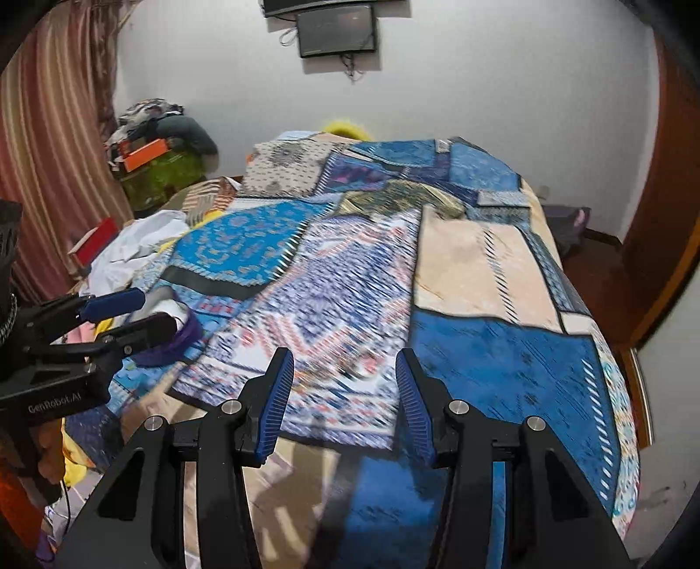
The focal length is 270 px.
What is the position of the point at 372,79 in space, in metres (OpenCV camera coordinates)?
(0.165, -1.105, 1.093)

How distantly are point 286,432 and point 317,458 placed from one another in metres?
0.03

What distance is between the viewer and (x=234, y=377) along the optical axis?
19.3cm

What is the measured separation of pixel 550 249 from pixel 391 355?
46.0cm

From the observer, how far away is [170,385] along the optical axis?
179 mm

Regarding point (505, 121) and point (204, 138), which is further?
point (204, 138)

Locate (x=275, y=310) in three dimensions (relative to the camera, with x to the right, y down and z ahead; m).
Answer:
(-0.058, 0.018, 0.236)

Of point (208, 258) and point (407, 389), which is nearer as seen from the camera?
point (407, 389)

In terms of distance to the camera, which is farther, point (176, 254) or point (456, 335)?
point (176, 254)

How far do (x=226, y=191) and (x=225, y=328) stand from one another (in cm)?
98.1

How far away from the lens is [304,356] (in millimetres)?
208

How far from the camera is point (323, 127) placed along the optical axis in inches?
53.29

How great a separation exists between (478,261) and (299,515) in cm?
31.5

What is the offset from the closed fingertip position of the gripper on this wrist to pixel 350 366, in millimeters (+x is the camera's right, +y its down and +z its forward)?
(6, 21, 67)

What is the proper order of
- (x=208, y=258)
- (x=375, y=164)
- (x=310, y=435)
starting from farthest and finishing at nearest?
1. (x=375, y=164)
2. (x=208, y=258)
3. (x=310, y=435)

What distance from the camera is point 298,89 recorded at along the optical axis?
1.20 metres

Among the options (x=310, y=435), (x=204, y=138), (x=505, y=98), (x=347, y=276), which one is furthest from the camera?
(x=204, y=138)

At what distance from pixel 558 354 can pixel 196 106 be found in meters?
2.06

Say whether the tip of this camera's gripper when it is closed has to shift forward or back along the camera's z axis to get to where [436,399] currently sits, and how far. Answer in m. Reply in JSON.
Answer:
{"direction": "back", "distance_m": 0.047}

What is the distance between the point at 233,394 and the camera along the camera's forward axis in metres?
0.18

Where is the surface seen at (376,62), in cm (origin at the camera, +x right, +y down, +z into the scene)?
(18.3, -117.1, 102.0)

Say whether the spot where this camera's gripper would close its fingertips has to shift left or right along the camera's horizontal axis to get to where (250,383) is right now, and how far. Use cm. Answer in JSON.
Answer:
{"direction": "left", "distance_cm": 3.5}

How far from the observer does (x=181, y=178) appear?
1415 mm

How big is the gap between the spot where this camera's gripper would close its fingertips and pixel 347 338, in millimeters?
83

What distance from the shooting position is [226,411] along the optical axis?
0.07 metres

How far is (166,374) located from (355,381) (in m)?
0.16

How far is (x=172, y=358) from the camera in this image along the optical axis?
24.3 centimetres
